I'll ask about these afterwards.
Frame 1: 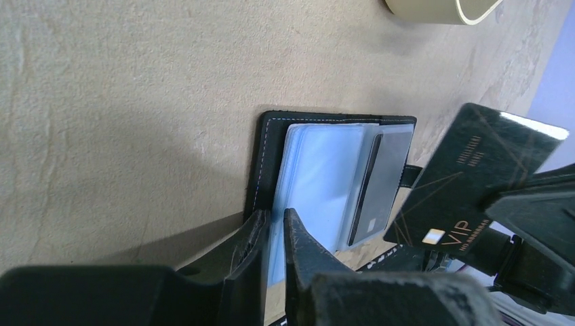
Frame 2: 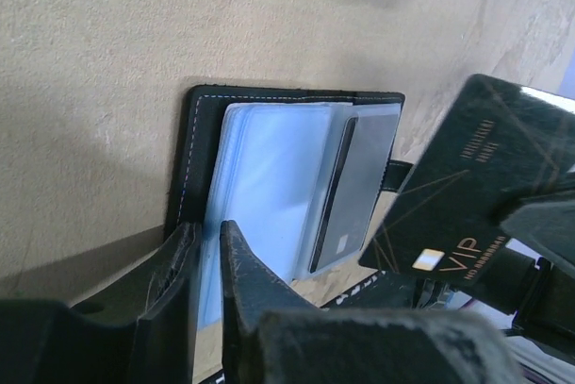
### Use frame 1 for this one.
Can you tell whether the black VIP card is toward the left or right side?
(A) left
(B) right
(B) right

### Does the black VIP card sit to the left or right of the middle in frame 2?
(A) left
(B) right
(B) right

